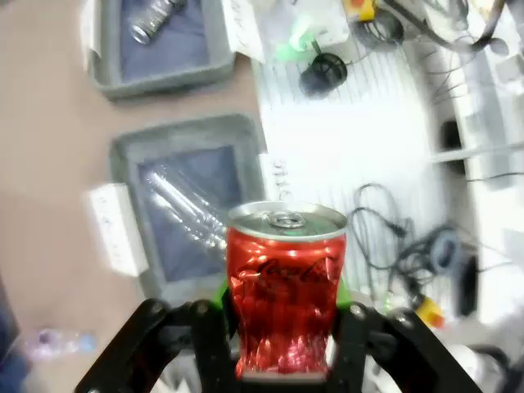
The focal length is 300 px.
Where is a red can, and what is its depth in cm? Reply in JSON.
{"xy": [286, 246], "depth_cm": 10.6}
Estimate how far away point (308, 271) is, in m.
0.11
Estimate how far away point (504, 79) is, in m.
0.64
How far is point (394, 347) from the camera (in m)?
0.10
